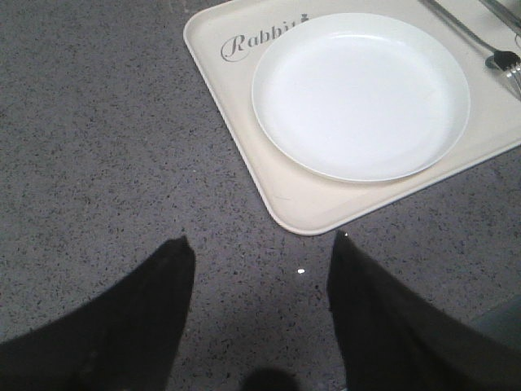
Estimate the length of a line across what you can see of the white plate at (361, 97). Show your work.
Physical size ≈ 18.4 cm
Opposite edges: (251, 97), (469, 97)
Size in the image = 469 - 251 = 218 px
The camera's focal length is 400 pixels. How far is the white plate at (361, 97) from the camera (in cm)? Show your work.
Distance from the camera = focal length * physical size / size in the image = 400 * 18.4 / 218 = 33.8 cm
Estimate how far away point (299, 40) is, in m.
0.385
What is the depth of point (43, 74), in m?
0.400
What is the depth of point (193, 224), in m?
0.315
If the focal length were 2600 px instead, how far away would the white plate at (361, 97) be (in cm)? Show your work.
Distance from the camera = focal length * physical size / size in the image = 2600 * 18.4 / 218 = 219.4 cm
